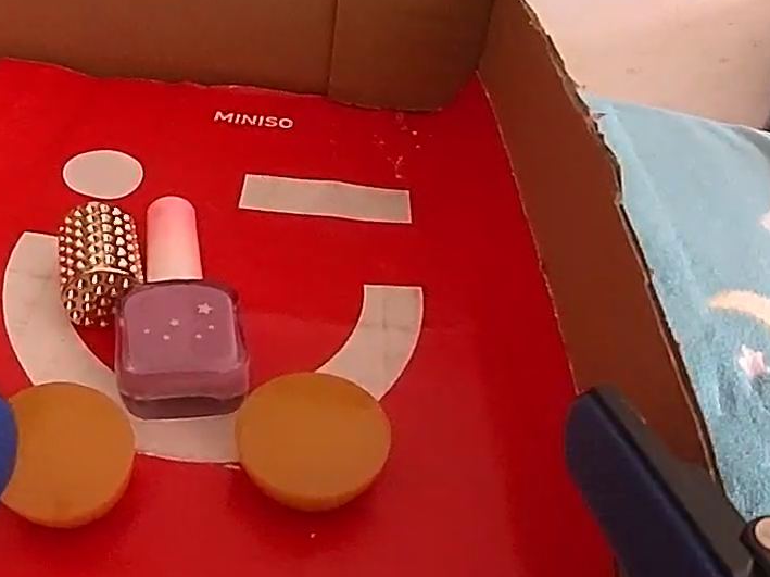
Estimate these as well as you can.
Q: Moving the gold studded cylinder toward the red-lined cardboard tray at (x=483, y=514): is that a move to the left or to the right in this view?
A. right
B. left
A: A.
Q: To reach the red-lined cardboard tray at (x=483, y=514), does the purple nail polish bottle need to go left or right, judging by the image?
A. left
B. right
A: B.
Q: To drag the red-lined cardboard tray at (x=483, y=514) across to the purple nail polish bottle, does it go up or down in the image?
A. up
B. down
A: A.
Q: Compared to the gold studded cylinder, which way vertically is the red-lined cardboard tray at (x=483, y=514) in the image, down or up?
A. down
B. up
A: A.
